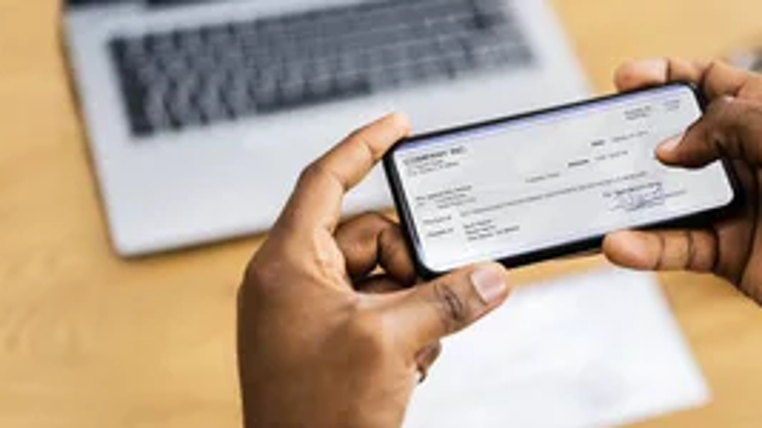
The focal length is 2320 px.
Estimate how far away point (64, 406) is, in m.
1.182
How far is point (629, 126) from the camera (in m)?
1.073
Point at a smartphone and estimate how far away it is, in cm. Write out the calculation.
Pixel: (552, 181)
Edge pixels: (398, 206), (723, 161)
Span in the image = √((723 - 398)² + (206 - 161)²) = 328 px
True span ≈ 15.0 cm
Depth = focal length × true span / span in the image = 2320 × 15.0 / 328 = 106.1 cm
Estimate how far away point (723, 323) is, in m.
1.194
